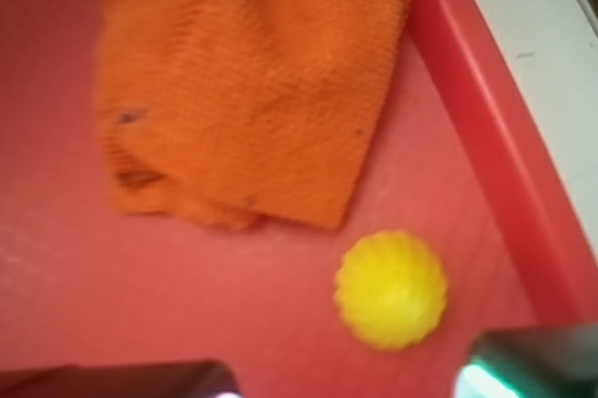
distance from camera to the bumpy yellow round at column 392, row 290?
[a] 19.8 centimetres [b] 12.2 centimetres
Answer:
[b] 12.2 centimetres
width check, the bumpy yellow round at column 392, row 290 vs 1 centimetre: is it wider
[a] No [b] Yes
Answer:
[b] Yes
